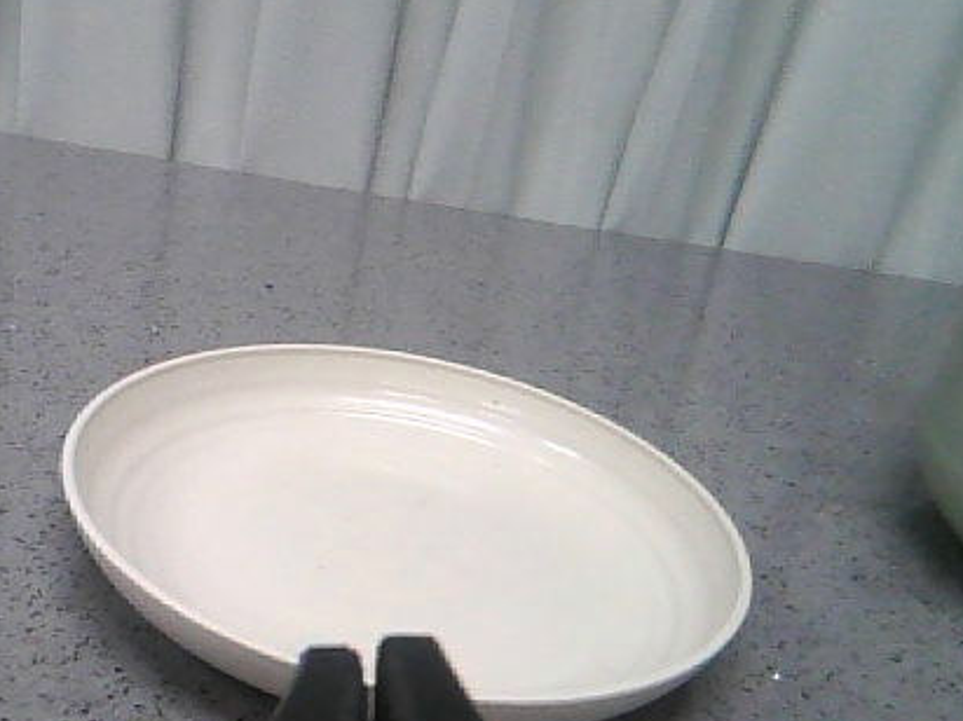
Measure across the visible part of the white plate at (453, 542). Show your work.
Physical span: about 18.4 cm
Edges: (62, 475), (750, 594)
Apparent span = sqrt((750 - 62)^2 + (594 - 475)^2) = 698 px
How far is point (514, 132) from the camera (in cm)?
75.0
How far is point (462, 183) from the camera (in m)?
0.762
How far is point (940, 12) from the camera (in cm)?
71.5
